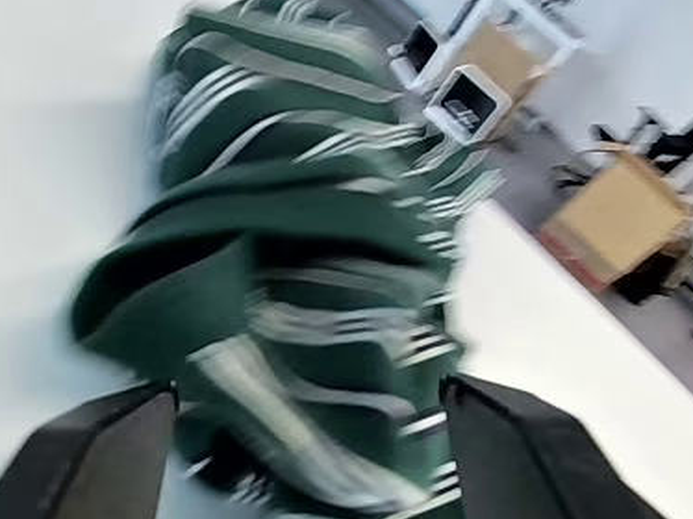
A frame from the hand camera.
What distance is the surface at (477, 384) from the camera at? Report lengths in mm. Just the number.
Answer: 90
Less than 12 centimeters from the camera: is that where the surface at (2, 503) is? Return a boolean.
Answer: True
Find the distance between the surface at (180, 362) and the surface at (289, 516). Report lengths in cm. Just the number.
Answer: 4.8
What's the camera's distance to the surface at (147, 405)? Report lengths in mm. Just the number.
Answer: 88
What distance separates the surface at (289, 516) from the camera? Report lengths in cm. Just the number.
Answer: 13.6
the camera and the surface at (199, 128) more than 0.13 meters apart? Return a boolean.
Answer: True
